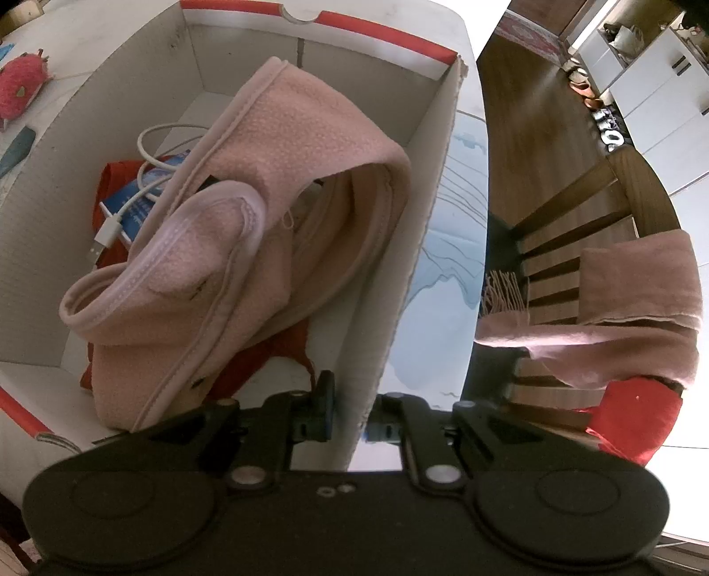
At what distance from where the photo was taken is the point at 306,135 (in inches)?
4.51

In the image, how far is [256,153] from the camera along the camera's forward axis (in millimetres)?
107

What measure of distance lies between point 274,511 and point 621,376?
0.453m

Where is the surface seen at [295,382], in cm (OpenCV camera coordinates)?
(-3.4, 5.1, 20.4)

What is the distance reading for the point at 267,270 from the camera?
14.6 cm

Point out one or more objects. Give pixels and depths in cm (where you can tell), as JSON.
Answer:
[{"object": "pink fleece garment", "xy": [248, 212], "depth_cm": 11.3}, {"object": "blue packet", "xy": [143, 202], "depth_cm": 15.7}, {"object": "white cable", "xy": [156, 162]}, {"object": "red cloth", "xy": [113, 186], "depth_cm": 16.7}]

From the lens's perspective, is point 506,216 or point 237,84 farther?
point 506,216

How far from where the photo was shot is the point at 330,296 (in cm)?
18.7

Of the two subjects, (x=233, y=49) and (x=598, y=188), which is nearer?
(x=233, y=49)

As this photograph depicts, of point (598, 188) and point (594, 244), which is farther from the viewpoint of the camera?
point (594, 244)

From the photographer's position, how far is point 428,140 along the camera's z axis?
0.537ft

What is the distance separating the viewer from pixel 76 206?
0.158 m

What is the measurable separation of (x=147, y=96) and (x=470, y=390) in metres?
0.616

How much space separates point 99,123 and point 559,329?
56.7cm

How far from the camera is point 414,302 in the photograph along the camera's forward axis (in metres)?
0.231

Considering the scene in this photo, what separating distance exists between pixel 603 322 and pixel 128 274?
0.524 metres

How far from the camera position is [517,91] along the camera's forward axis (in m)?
1.377

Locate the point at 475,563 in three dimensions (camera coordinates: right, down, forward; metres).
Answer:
(0.018, 0.038, 0.034)
